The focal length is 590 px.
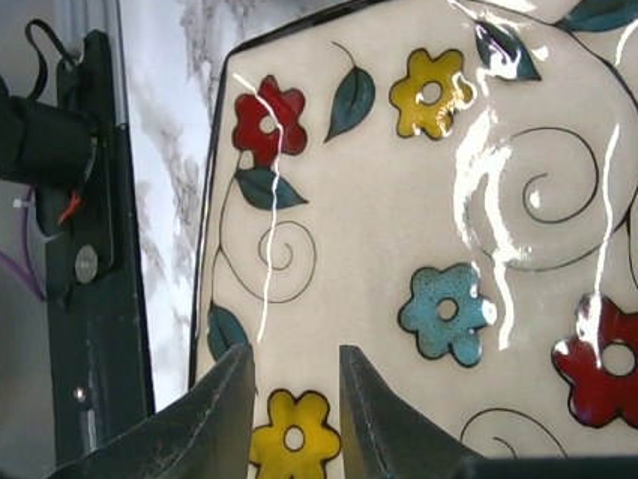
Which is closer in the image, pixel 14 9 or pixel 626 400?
pixel 626 400

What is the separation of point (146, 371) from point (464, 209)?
281 millimetres

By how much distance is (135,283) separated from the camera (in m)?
0.424

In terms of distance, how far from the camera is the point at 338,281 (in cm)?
23.6

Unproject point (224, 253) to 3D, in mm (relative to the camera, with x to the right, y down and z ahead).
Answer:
(-43, 6, 269)

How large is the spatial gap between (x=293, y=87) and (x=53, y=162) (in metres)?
0.248

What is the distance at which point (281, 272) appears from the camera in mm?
255

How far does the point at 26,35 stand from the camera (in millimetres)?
578

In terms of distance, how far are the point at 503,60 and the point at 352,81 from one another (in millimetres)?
64

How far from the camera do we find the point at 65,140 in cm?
43.4

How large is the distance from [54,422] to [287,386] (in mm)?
317

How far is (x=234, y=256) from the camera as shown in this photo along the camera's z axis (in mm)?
268

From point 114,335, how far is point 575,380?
34.6 centimetres

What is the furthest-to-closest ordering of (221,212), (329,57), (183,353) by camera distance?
(183,353) > (221,212) > (329,57)

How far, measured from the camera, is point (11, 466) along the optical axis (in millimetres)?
511

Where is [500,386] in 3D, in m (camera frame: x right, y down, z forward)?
(0.059, 0.047, 0.187)

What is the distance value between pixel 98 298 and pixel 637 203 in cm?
38.5

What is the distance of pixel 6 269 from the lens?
1.818 feet

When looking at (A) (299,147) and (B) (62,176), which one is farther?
(B) (62,176)

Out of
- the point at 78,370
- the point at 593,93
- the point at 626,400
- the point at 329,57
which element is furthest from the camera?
the point at 78,370

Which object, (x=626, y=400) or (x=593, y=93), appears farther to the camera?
(x=593, y=93)

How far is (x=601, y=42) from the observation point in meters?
0.181

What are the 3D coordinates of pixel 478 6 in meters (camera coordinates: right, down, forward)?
(0.054, -0.079, 0.206)
